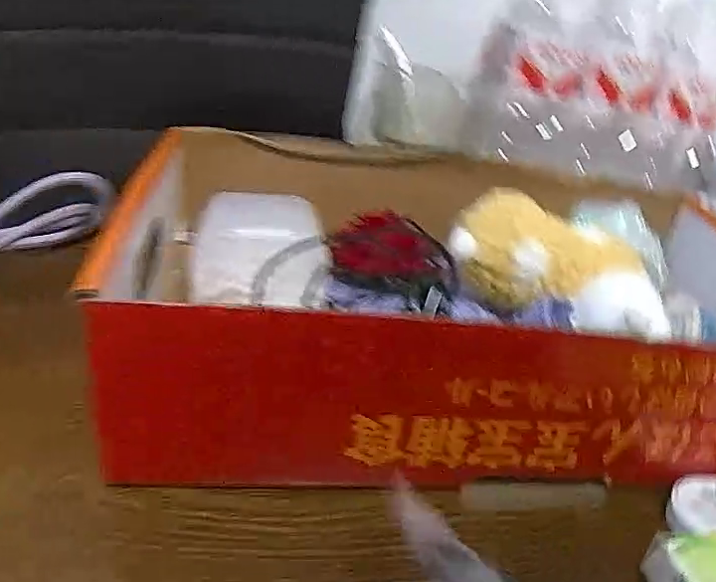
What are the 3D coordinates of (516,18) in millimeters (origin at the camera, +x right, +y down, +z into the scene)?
(105, -204, 513)

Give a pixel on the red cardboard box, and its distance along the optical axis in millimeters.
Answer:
(370,409), 236 millimeters

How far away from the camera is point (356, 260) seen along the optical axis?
0.381m

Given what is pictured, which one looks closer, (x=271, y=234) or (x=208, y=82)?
(x=271, y=234)

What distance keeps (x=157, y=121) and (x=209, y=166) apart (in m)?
0.053

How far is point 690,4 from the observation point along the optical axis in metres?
0.519

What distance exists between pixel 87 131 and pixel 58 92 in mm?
32

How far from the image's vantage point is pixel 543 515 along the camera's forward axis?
24.9 cm

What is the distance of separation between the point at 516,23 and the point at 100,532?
0.440 meters

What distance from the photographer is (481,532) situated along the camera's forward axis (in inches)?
9.40

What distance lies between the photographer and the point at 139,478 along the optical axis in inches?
9.43

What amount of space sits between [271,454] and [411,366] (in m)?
0.055

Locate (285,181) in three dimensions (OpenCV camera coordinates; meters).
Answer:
(-0.043, -0.064, 0.428)

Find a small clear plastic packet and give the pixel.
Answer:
[445, 553]

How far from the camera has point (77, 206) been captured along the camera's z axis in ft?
1.370

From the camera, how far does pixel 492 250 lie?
34.9 centimetres

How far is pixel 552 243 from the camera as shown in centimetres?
34.9

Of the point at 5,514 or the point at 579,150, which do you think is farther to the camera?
the point at 579,150

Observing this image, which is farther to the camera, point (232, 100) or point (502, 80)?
point (502, 80)
